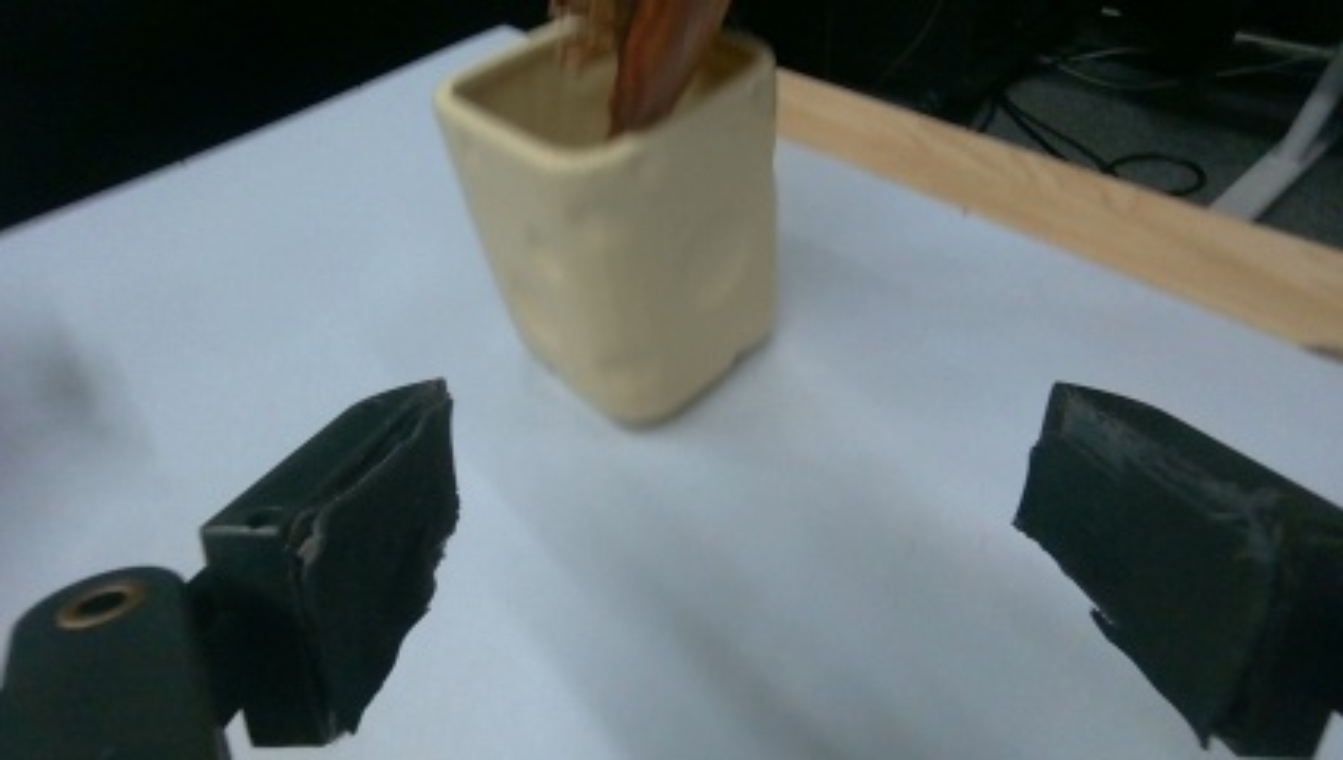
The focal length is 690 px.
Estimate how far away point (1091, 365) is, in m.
0.25
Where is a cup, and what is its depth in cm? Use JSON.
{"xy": [625, 239], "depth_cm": 18.6}
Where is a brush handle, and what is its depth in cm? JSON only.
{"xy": [650, 49], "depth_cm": 15.8}
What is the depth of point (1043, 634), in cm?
18.6
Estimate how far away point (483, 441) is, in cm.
25.3
